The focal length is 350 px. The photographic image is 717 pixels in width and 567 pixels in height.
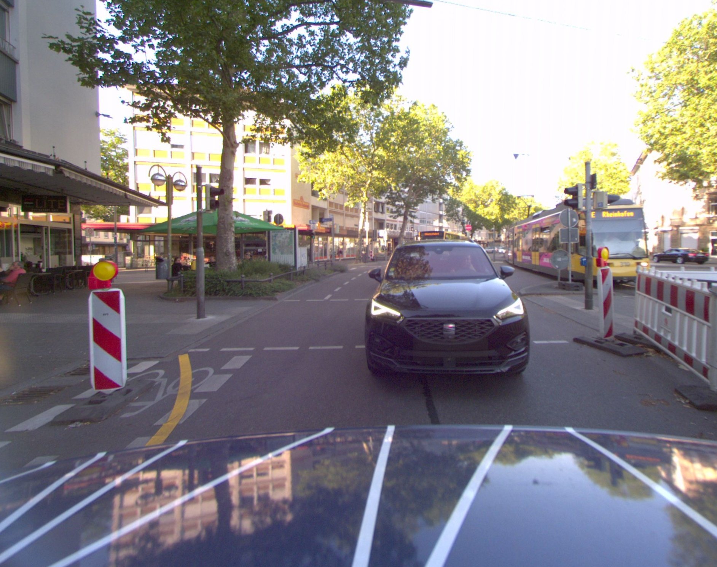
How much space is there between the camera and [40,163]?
8645 mm

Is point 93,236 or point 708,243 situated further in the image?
point 708,243

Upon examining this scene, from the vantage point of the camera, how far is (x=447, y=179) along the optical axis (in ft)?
139

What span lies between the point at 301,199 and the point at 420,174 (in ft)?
48.7

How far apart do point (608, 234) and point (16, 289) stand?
59.3 ft

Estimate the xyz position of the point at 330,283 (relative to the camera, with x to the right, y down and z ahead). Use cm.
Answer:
(-117, -5, 1568)

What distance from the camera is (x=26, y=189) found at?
11831mm

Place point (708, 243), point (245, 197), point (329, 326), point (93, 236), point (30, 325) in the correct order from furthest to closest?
point (708, 243)
point (245, 197)
point (93, 236)
point (30, 325)
point (329, 326)

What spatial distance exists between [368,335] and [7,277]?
1110cm

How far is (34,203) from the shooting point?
12.6m

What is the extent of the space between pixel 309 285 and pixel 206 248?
31.2 metres

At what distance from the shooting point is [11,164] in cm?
813

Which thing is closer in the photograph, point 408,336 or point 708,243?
point 408,336

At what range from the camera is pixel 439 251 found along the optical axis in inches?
206

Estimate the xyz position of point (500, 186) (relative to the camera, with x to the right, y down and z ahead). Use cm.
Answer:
(3185, -2157, 7297)

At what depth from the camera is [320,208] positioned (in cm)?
3914

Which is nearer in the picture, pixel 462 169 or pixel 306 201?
pixel 306 201

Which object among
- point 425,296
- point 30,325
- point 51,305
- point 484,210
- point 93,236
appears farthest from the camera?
point 484,210

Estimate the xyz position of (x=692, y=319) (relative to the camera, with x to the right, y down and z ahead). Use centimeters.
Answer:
(349, 38, 333)

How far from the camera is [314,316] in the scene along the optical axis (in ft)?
28.7

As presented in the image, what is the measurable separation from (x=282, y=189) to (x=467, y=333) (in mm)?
31409

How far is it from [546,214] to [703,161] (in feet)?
71.1

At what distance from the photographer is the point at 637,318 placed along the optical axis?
15.5 feet
